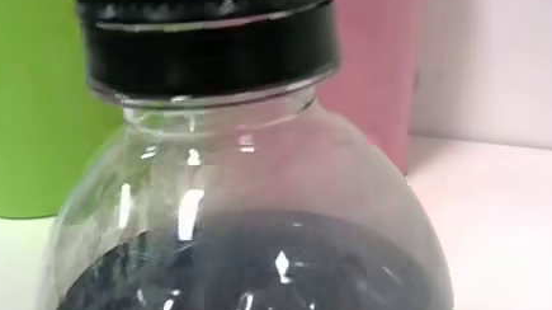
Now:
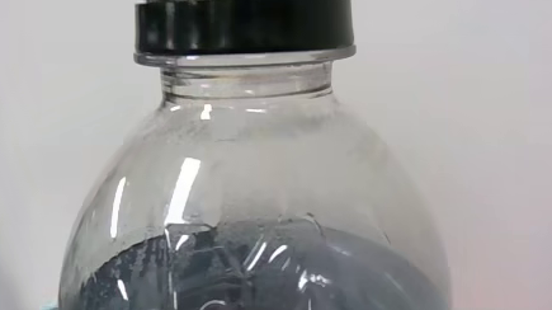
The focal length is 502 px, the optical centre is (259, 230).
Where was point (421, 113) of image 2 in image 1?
out of view
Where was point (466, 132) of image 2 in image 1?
out of view
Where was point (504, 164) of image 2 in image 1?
out of view
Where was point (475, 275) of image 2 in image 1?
out of view
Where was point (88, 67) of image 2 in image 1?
out of view
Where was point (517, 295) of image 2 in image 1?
out of view
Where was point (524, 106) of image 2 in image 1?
out of view
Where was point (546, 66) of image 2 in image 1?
out of view
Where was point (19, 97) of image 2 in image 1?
out of view
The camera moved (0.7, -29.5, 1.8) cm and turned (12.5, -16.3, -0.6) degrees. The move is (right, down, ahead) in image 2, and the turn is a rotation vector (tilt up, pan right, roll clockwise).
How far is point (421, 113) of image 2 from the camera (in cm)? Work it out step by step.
Same point in image 1: out of view, so can't triangulate
Depth by eye ~ 32.1 cm
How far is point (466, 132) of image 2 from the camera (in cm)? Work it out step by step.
Same point in image 1: out of view, so can't triangulate
Depth by eye ~ 30.7 cm
